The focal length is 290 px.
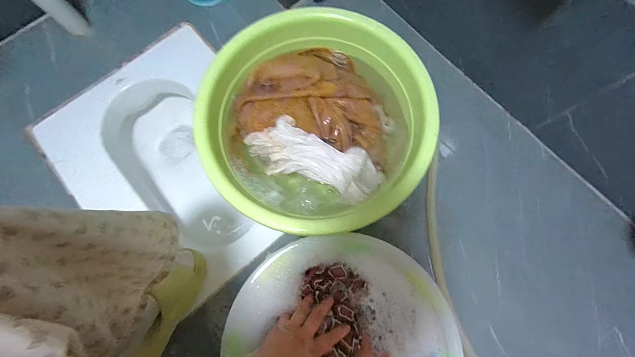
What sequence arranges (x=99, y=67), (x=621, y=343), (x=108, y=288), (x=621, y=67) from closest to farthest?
(x=108, y=288), (x=621, y=67), (x=621, y=343), (x=99, y=67)

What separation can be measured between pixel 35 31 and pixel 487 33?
1019 mm

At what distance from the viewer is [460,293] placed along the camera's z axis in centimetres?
57.4

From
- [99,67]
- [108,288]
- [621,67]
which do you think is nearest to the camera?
[108,288]

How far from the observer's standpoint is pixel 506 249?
1.938 ft

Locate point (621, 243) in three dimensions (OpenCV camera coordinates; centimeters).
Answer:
(61.1, 13.1, 58.7)

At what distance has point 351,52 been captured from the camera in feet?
1.798

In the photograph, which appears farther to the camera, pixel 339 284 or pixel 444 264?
pixel 444 264

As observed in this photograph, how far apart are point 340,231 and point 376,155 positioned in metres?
0.166

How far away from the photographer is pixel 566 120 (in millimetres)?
565

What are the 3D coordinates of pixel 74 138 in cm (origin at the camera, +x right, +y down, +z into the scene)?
(-53.8, -8.8, 64.8)

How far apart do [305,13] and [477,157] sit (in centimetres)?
46.2

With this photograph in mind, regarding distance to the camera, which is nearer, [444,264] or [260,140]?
[260,140]

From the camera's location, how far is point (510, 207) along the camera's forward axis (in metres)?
0.611

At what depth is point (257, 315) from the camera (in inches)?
18.42

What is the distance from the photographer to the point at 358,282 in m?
0.485

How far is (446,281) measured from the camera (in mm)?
574

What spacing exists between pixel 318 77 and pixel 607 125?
1.677ft

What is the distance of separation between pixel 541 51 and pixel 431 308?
0.505m

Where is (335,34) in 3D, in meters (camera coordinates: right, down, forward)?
(0.033, -0.261, 0.527)

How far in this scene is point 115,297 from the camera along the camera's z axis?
373 millimetres

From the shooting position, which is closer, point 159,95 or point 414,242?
point 414,242

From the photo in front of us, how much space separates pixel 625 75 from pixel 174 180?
879 millimetres
